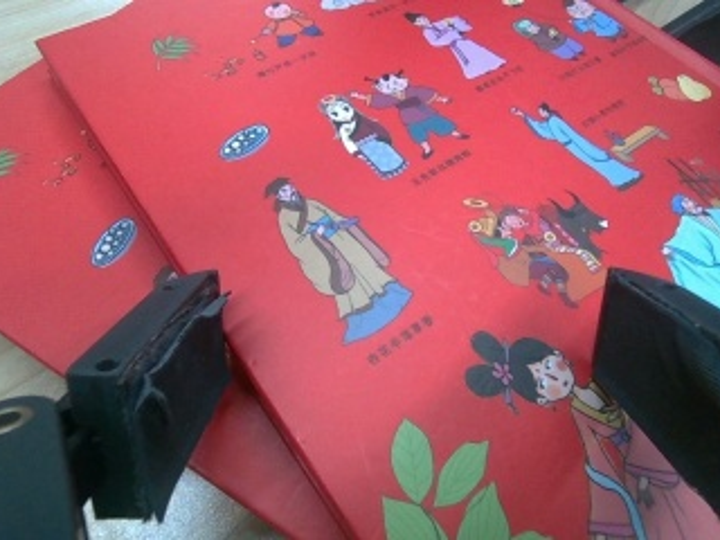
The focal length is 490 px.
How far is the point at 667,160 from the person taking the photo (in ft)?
0.419

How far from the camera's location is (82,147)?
0.419 ft

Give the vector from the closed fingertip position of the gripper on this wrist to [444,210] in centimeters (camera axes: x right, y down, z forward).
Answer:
(1.0, -2.1, -0.5)

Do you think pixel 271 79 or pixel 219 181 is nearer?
pixel 219 181

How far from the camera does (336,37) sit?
0.150 m

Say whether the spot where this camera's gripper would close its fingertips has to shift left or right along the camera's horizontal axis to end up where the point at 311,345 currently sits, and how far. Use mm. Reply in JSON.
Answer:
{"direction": "left", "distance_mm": 18}

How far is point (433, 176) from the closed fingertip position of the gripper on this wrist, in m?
0.031

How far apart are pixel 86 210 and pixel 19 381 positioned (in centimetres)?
4.9

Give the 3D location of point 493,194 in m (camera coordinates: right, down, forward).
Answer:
(0.031, -0.018, 0.114)

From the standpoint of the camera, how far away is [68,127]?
5.23 inches

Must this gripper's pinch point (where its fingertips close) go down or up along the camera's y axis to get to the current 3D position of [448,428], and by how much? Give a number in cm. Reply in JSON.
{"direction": "down", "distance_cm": 2.0}

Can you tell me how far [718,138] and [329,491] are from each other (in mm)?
140

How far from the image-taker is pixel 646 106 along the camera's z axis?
0.142 metres

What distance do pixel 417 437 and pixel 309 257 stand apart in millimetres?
41

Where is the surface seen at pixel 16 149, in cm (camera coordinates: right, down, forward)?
(-9.1, -3.2, 12.8)

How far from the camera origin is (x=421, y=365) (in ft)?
0.298

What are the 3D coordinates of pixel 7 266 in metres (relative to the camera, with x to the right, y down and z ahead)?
(-0.077, -0.001, 0.105)

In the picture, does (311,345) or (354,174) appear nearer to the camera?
(311,345)

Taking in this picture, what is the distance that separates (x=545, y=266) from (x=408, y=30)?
0.313 feet

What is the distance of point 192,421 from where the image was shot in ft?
0.246

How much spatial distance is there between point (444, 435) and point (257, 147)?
0.077 meters

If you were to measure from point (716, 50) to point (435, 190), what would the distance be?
0.151 m

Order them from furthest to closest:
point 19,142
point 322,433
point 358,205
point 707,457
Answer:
point 19,142 → point 358,205 → point 322,433 → point 707,457

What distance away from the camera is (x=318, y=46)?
5.74 inches

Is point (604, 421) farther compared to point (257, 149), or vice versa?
point (257, 149)

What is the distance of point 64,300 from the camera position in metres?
0.102

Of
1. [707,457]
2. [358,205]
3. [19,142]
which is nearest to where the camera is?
[707,457]
